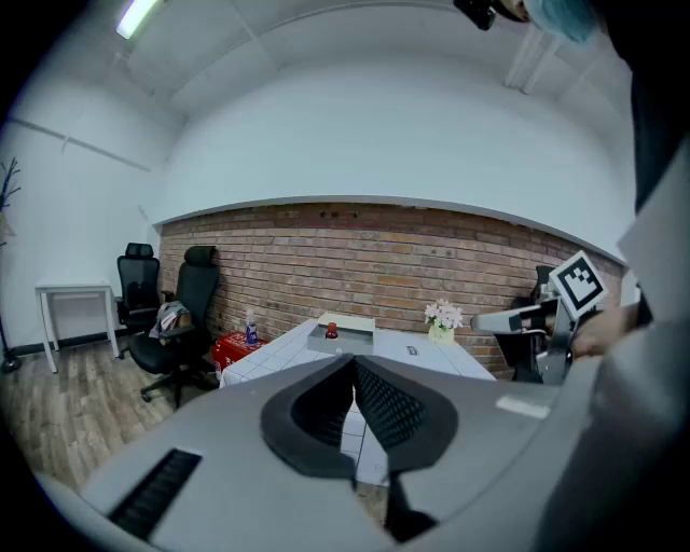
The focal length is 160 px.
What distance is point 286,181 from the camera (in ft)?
2.749

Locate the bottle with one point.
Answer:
[331, 331]

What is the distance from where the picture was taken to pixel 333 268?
919mm

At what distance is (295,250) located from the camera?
3.177ft

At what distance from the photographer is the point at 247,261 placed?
3.433 feet

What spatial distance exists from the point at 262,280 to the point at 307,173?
73.0 centimetres

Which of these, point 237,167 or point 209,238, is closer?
point 237,167

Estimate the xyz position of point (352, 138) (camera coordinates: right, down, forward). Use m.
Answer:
(0.031, -0.772, 0.756)

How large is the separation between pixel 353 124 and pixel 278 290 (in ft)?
3.667

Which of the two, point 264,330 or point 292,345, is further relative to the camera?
point 264,330

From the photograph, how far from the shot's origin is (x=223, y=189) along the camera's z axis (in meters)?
0.955

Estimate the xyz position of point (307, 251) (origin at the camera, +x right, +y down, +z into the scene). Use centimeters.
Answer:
(-23.1, -14.2, 95.2)

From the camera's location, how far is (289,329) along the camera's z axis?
97.5cm

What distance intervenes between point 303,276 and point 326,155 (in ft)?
2.341

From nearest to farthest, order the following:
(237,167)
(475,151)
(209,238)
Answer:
(475,151) → (237,167) → (209,238)

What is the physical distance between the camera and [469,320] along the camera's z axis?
0.766 metres

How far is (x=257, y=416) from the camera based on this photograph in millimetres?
39

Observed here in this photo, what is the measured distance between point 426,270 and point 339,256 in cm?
48.6
